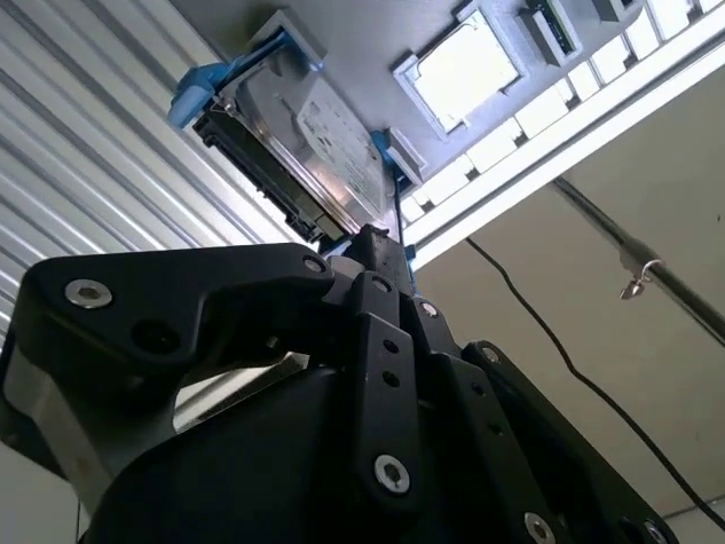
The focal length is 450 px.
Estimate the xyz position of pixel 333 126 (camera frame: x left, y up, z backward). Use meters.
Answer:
(0.015, 0.075, -0.234)

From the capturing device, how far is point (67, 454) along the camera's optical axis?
66 mm

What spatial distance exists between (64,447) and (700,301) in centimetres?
47.7

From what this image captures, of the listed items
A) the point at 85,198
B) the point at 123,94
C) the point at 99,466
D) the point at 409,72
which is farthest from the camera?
the point at 85,198

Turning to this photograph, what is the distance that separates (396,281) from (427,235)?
23.1 cm

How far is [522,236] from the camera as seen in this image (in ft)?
4.142

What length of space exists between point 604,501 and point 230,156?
5.81 inches

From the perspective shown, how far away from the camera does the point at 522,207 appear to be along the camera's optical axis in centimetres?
121.7

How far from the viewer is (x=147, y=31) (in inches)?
10.82

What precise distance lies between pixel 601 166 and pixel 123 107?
1.164 meters

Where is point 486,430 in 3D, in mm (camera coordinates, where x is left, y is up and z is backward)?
(-21, -27, -78)

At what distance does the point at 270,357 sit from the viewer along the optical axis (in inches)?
4.01

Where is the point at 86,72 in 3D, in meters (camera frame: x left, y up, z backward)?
(0.176, 0.127, -0.287)

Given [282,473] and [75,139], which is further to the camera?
[75,139]

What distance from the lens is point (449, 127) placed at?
289 mm

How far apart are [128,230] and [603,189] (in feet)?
3.880

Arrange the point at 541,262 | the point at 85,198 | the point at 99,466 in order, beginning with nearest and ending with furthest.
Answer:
the point at 99,466 < the point at 85,198 < the point at 541,262

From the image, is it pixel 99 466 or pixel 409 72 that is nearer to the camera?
pixel 99 466

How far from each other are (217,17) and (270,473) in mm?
283

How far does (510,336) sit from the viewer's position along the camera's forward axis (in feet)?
4.805

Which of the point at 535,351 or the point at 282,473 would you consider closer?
the point at 282,473

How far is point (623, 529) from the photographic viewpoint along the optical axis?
75mm

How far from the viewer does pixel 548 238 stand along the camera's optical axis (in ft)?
4.155
